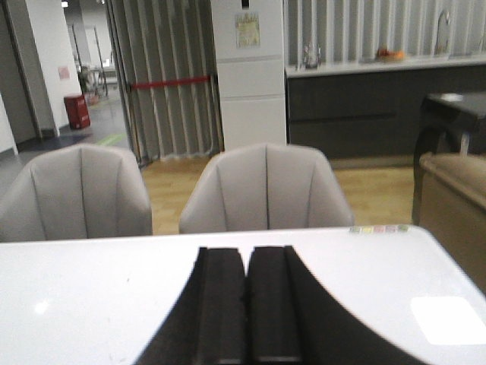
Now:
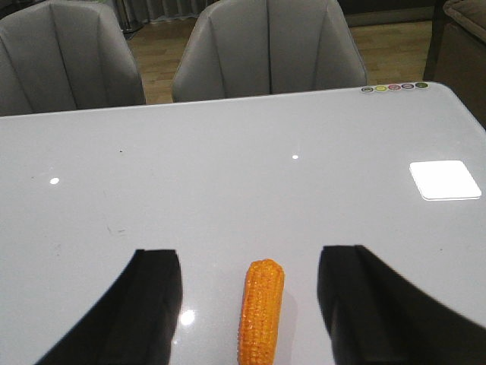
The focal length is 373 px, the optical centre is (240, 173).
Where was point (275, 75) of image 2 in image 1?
[272, 213]
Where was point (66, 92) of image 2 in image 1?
[80, 221]
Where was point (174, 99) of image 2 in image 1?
[180, 231]
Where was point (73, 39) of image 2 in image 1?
[95, 176]
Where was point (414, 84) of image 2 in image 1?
[397, 227]
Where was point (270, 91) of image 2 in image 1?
[268, 227]
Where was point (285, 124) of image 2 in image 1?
hidden
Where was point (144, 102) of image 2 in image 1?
[151, 232]
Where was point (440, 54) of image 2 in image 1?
[422, 198]
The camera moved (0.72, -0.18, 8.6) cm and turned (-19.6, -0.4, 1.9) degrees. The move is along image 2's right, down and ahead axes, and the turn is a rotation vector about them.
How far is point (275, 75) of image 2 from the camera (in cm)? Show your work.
Same point in image 1: (272, 213)
Lens distortion: small
With the camera's turn undone = (272, 213) rotated by (19.6, 0.4, -1.9) degrees = (275, 82)
Shift in y = 82 - 75 = 7 px, too small to triangulate
Depth by eye ≈ 100.7 cm
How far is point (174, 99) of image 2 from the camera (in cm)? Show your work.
Same point in image 1: (180, 231)
Lens distortion: small
With the camera's turn undone = (180, 231) rotated by (19.6, 0.4, -1.9) degrees = (182, 104)
Shift in x = 182 - 174 = 8 px, too small to triangulate
Depth by eye ≈ 95.0 cm
